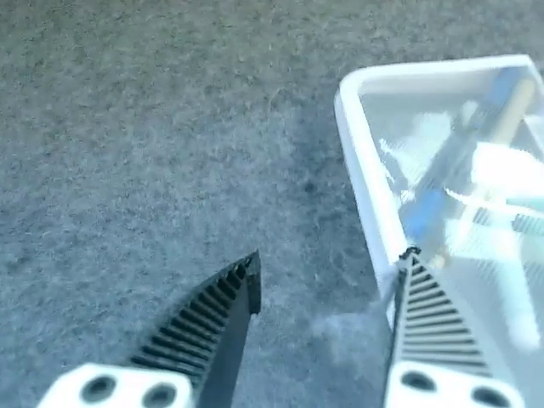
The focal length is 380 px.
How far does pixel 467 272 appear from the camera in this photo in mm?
205

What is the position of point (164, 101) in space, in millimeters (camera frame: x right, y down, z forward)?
(-77, -77, 280)

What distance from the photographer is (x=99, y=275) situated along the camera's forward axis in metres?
0.223

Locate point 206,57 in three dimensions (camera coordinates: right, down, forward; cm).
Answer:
(-4.9, -11.6, 29.9)

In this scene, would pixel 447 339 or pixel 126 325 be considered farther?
pixel 126 325

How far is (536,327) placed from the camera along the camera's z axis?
192 millimetres

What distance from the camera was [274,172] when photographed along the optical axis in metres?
0.250

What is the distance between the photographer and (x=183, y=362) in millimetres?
86

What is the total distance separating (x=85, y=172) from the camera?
0.838ft

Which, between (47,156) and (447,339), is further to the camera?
(47,156)

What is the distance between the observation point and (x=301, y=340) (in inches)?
8.00

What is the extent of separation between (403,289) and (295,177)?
0.489 ft

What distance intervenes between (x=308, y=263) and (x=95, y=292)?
12.3 centimetres

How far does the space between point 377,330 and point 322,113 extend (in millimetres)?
148

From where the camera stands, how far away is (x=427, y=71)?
0.213 metres

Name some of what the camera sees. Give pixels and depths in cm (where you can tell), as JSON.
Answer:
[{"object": "stationery", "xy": [450, 162]}, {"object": "grey tabletop", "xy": [128, 127], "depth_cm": 27.0}, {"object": "clear pouch", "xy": [361, 170]}]

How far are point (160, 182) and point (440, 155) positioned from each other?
0.174m
